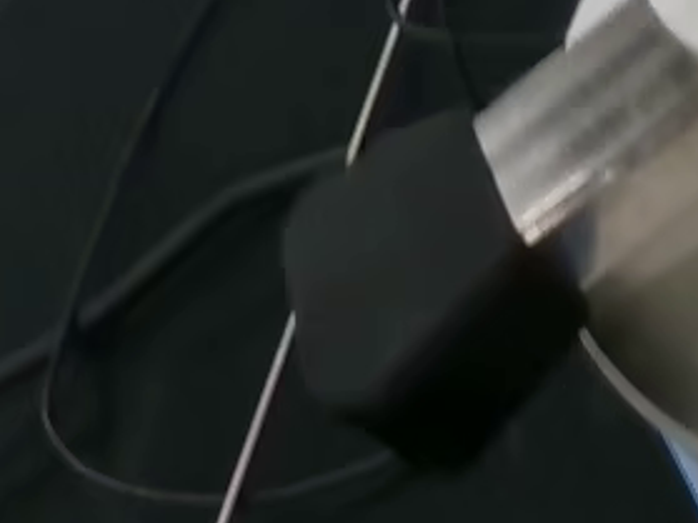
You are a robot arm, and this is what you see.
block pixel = 424,286
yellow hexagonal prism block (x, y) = Not in the image.
